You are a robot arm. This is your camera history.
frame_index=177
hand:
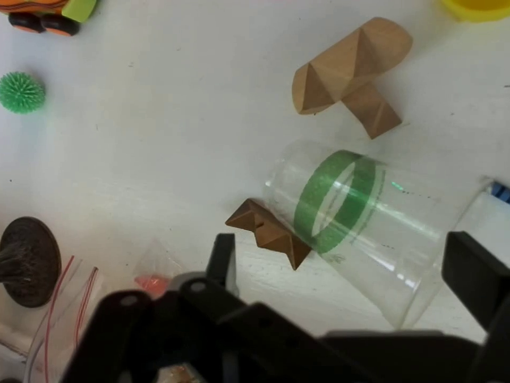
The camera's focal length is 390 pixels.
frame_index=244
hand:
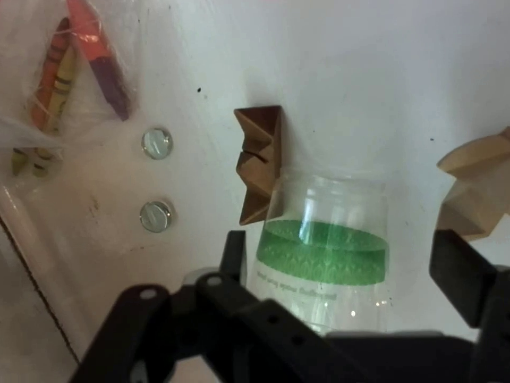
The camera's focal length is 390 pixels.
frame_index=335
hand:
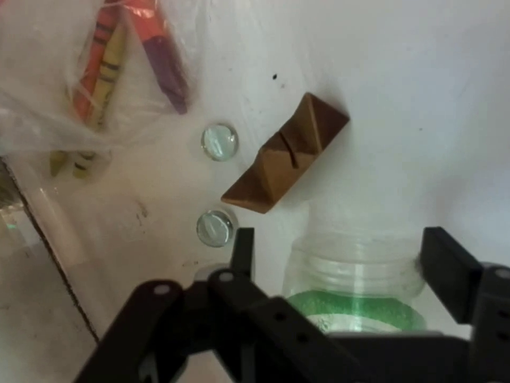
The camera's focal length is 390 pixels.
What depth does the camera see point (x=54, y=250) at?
0.248 m
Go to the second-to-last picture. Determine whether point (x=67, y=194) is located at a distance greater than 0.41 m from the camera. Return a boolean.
False
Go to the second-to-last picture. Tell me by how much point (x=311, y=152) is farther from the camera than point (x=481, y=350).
0.134 m
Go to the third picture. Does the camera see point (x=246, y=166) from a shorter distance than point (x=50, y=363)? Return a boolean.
True
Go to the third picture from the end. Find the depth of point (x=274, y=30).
0.284 m
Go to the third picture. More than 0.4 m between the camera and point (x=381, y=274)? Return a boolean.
False
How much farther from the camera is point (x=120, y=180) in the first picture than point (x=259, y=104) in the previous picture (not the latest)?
0.147 m
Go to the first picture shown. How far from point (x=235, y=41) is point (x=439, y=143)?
0.166 m
